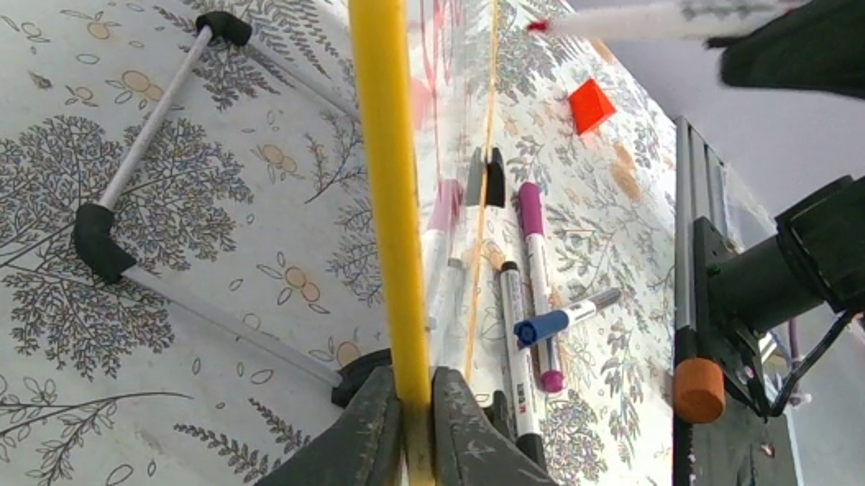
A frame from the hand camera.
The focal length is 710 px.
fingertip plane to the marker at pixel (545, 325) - 12 cm
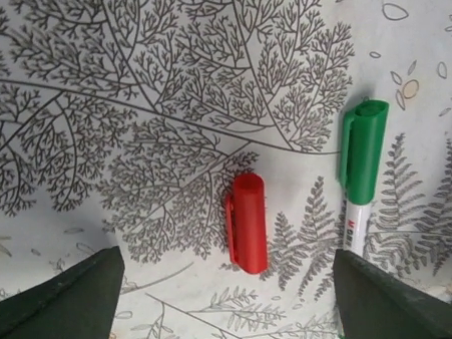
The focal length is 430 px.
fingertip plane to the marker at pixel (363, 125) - 4 cm
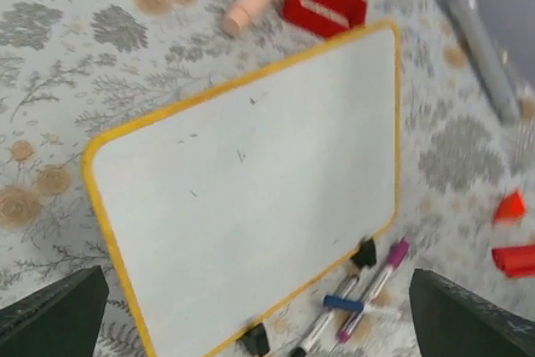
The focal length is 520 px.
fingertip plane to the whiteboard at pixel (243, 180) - 19 cm
